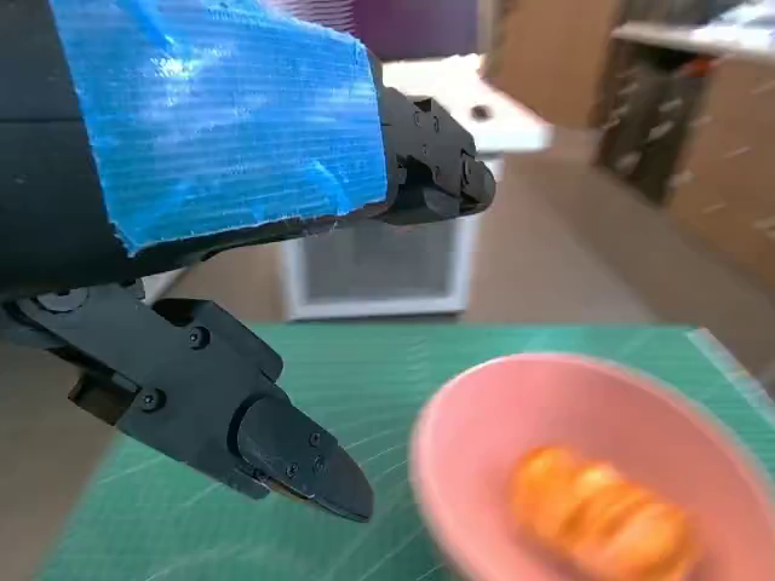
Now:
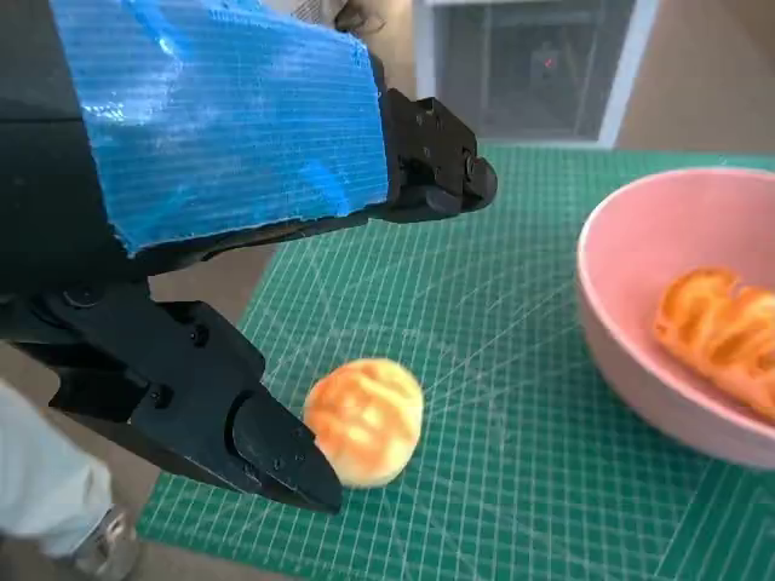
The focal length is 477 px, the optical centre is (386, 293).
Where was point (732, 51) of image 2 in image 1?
[543, 223]
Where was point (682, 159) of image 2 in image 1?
[508, 331]
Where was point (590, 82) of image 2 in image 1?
[437, 248]
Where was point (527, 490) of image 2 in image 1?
out of view
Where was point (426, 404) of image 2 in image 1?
out of view
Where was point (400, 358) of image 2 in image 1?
out of view
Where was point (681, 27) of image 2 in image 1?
[503, 203]
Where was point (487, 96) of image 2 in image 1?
[349, 259]
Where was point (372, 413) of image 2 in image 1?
out of view
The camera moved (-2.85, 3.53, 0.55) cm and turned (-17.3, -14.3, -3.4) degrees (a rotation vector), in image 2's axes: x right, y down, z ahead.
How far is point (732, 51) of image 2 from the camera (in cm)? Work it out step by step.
In image 1: (543, 223)
Lens distortion: small
With the camera's turn undone = (543, 223) rotated by (17.3, 14.3, 3.4) degrees = (727, 58)
Shift in y = 58 - 51 = 7 px, too small to triangulate
Depth by eye ≈ 184.5 cm
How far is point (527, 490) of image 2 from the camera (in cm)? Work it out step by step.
In image 1: out of view, so can't triangulate
Depth by eye ≈ 28.3 cm
